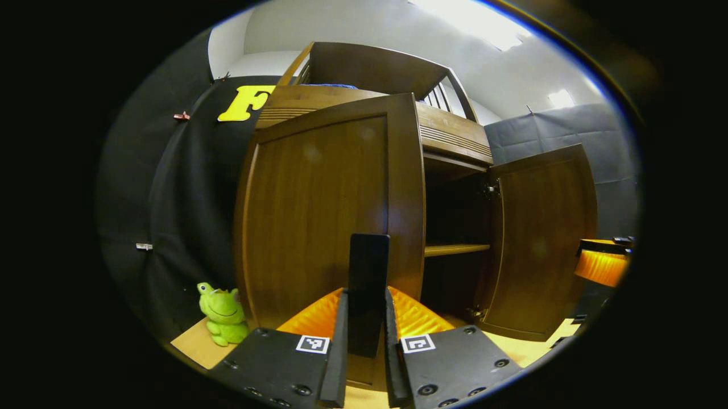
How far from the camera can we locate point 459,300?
0.438m

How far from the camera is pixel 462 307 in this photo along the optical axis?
1.352ft

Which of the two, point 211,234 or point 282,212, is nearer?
point 282,212

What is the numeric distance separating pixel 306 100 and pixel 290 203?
0.262 meters

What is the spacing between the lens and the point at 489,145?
43.01 inches

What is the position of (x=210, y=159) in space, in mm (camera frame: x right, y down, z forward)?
(-666, -235, 569)

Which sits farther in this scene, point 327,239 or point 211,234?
point 211,234

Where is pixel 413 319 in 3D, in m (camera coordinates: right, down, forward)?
(0.029, 0.071, 0.081)

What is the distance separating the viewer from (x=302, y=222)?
0.193m

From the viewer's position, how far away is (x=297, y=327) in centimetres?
7.3

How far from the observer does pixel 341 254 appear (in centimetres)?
17.3

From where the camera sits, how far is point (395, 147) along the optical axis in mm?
166

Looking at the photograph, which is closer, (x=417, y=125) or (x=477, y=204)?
(x=417, y=125)

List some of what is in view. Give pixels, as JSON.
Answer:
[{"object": "green frog plush", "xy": [223, 312]}]

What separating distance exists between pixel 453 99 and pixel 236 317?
275.8 cm

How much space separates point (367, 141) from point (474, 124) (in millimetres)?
422

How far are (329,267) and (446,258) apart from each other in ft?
1.668

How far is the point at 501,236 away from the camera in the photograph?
13.27 inches
